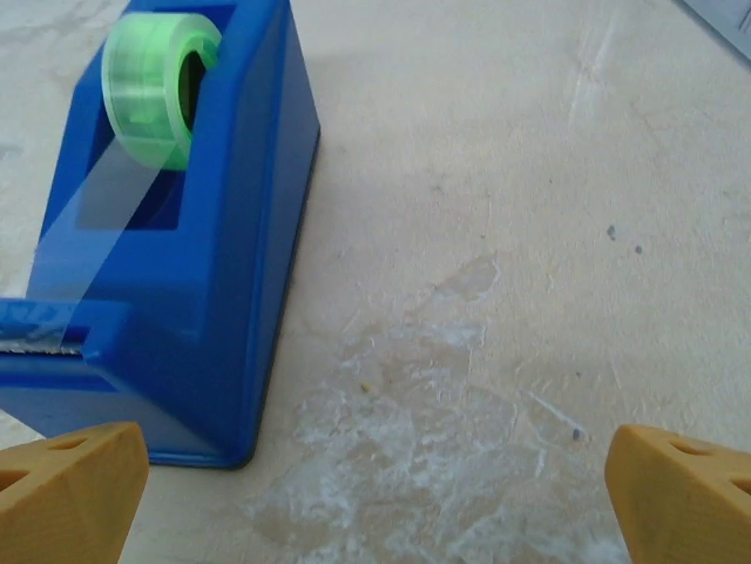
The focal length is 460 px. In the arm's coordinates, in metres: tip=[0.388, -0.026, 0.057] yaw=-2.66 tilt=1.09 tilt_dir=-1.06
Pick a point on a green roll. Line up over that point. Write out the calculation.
Green roll: pixel (157, 55)
Spot straight below the gripper: (386, 492)
Offset right in the picture: about -0.055 m
Offset up in the picture: about 0.091 m
Picture right, in the arm's axes = (cos(yaw), sin(yaw)) = (cos(-2.66), sin(-2.66)) = (-0.886, -0.463)
Picture up, in the arm's axes = (-sin(yaw), cos(yaw)) = (0.463, -0.886)
Move = offset right * picture right + offset up * picture up = -0.055 * (-0.886, -0.463) + 0.091 * (0.463, -0.886) = (0.091, -0.055) m
Goal = tip + move = (0.388, -0.026) + (0.091, -0.055) = (0.479, -0.081) m
Length of the move = sqrt(0.091^2 + (-0.055)^2) = 0.106 m
Already lined up (within 0.02 m)? 0.106 >= 0.02, so no
